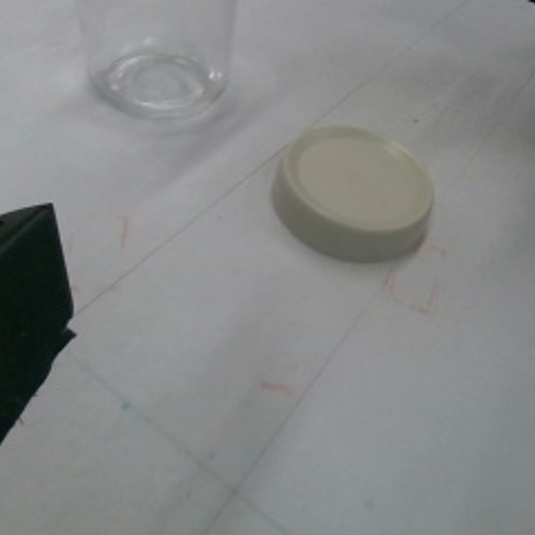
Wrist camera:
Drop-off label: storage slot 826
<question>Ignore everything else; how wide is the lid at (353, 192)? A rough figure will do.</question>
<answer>3 in, roughly.</answer>
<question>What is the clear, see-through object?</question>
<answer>It looks like a clear cup or jar, only partly in view.</answer>
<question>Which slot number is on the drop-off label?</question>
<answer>The drop-off label gives slot 826.</answer>
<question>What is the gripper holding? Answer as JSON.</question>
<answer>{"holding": null}</answer>
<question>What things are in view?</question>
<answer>In view are a beige round lid, a clear container, a black gripper part and a white surface with drawn lines and orange marks.</answer>
